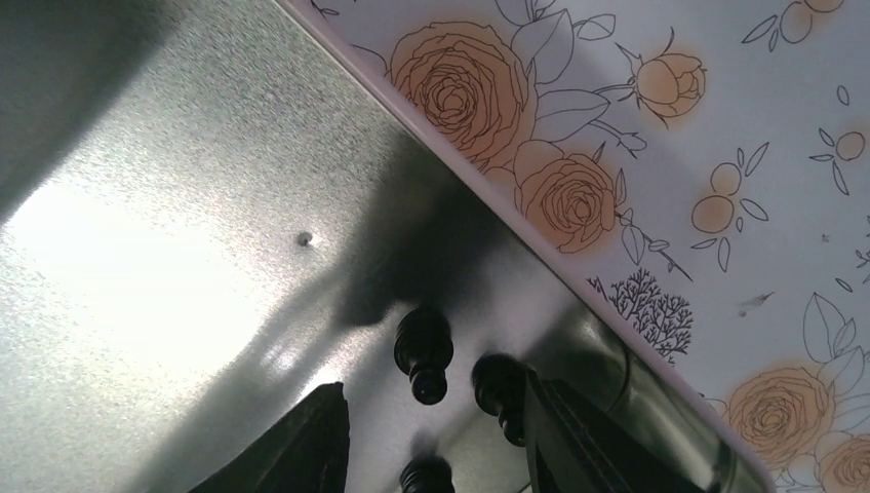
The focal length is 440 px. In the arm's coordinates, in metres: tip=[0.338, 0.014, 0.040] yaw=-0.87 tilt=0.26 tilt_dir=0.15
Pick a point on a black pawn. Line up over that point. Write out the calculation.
Black pawn: at (424, 346)
Where the gripper would land: (441, 386)
Offset right in the image ≈ -0.003 m
Offset up in the image ≈ 0.005 m
Image right, in the arm's axes = (cos(yaw), sin(yaw)) = (cos(-0.87), sin(-0.87)) = (0.645, -0.764)
Image up, in the arm's axes = (-sin(yaw), cos(yaw)) = (0.764, 0.645)
Move = offset right × image right + offset up × image up = -0.003 × (0.645, -0.764) + 0.005 × (0.764, 0.645) = (0.002, 0.006) m
Target = tip + move = (0.338, 0.014) + (0.002, 0.006) = (0.340, 0.020) m
Distance to move = √(0.002² + 0.006²) = 0.006 m
Lined up to begin with (within 0.02 m)? 0.006 < 0.02, so yes
